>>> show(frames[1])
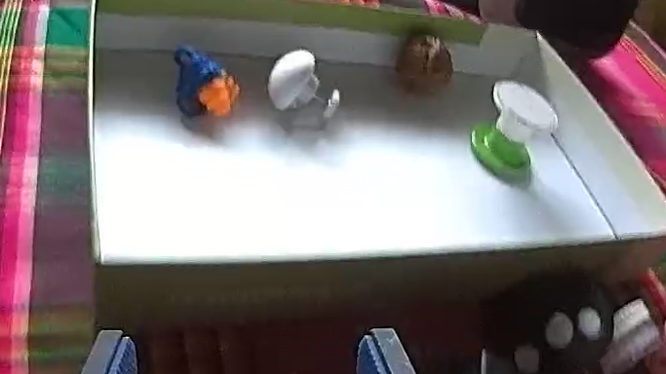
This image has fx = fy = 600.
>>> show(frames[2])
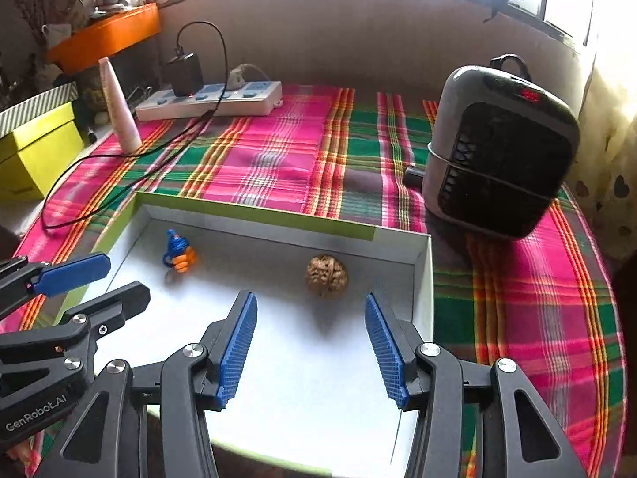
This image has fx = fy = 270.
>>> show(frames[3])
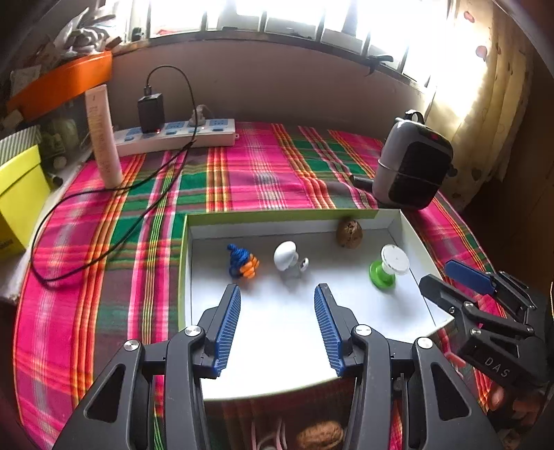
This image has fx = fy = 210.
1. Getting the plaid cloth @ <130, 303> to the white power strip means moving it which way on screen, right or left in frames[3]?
Right.
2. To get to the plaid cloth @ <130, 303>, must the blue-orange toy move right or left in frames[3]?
Left.
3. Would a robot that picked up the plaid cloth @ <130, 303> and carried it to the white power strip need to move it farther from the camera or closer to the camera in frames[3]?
Farther.
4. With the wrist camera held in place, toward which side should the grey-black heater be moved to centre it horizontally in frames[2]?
Left.
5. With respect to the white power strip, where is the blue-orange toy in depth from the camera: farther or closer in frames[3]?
Closer.
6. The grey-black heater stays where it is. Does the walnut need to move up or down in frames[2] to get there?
Up.
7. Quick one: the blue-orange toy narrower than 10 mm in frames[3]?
No.
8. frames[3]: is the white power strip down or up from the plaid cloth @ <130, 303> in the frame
Up.
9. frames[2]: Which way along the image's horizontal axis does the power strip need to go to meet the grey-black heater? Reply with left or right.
Right.
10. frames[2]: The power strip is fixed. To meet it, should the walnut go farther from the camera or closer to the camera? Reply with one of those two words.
Farther.
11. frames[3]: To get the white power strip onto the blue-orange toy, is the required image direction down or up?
Down.
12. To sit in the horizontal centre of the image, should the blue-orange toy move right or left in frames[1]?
Right.
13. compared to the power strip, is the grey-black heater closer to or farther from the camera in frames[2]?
Closer.
